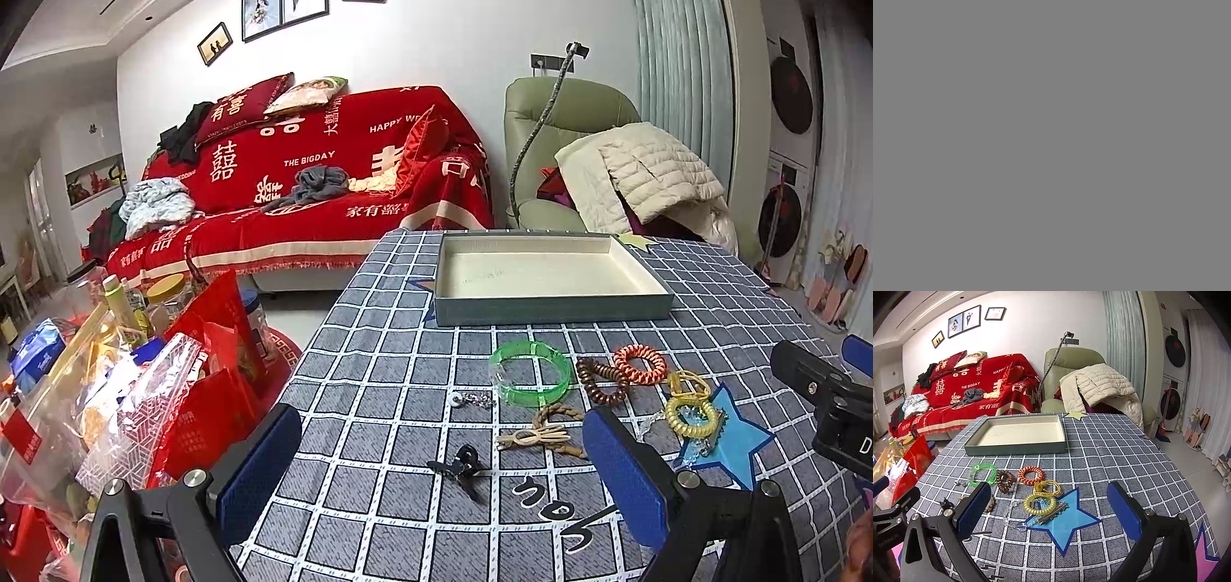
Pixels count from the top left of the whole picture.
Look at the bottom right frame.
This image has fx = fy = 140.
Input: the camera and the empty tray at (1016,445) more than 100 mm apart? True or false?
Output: True
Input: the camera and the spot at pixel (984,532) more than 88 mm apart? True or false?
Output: True
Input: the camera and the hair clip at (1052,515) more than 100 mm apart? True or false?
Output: True
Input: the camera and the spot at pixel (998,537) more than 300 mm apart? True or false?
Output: False
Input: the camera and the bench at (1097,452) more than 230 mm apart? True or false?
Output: True
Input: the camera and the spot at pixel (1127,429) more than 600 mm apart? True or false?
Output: False
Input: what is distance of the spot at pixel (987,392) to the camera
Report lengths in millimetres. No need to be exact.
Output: 1524
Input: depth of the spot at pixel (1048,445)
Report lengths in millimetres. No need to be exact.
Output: 351
